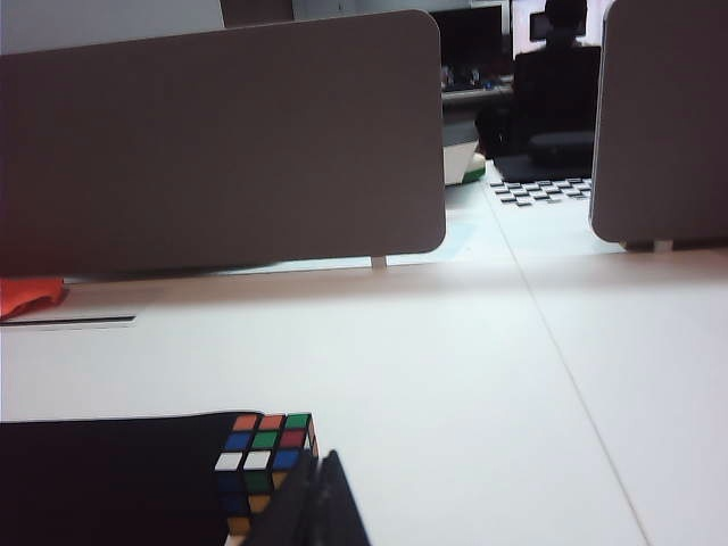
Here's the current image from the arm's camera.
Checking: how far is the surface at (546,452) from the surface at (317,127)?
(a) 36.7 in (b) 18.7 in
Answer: (b) 18.7 in
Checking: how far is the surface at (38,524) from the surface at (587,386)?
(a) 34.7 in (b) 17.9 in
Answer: (b) 17.9 in
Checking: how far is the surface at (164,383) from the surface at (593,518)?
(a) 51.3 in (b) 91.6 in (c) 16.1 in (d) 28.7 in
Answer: (c) 16.1 in
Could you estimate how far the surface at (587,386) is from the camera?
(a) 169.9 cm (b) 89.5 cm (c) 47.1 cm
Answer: (c) 47.1 cm
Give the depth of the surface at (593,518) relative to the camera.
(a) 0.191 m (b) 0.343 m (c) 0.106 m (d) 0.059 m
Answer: (b) 0.343 m
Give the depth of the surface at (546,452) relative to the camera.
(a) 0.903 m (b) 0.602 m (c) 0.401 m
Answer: (c) 0.401 m
